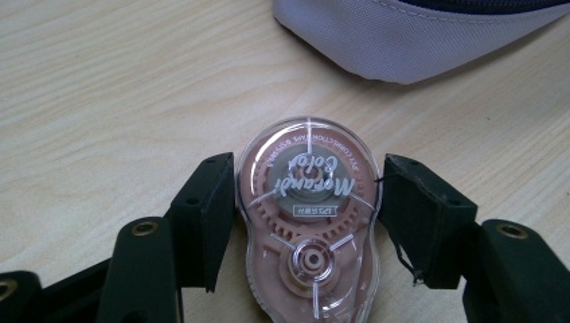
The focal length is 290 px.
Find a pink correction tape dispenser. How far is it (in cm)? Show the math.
Position in the image: (309, 189)
Edge pixels: (245, 220), (374, 220)
Apparent span = 374 - 245 = 129 px
True span ≈ 3.8 cm
Distance from the camera = focal length * true span / apparent span = 290 * 3.8 / 129 = 8.5 cm
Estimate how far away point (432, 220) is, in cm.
6.9
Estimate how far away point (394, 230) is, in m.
0.086
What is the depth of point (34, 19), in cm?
16.1
